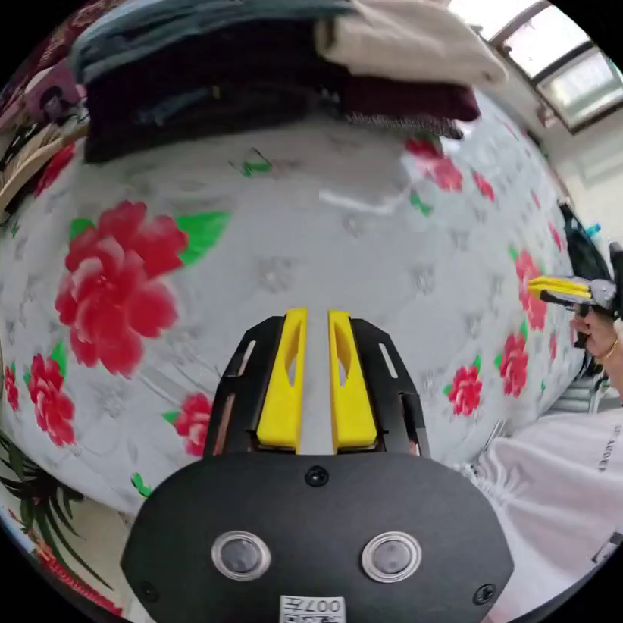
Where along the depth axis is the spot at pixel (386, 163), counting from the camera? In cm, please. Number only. 28
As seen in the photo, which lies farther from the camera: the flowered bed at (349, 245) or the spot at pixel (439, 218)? spot at pixel (439, 218)
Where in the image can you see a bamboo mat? no bamboo mat visible
